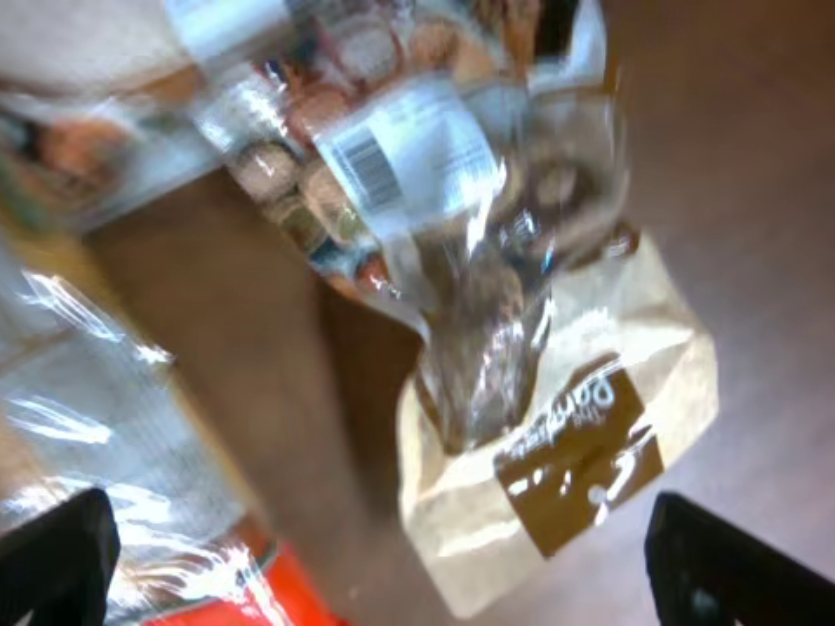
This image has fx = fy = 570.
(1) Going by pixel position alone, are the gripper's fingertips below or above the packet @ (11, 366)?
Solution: below
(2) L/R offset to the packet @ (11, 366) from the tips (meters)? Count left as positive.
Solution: 0.111
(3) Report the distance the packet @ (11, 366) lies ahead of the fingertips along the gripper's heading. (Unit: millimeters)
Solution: 72
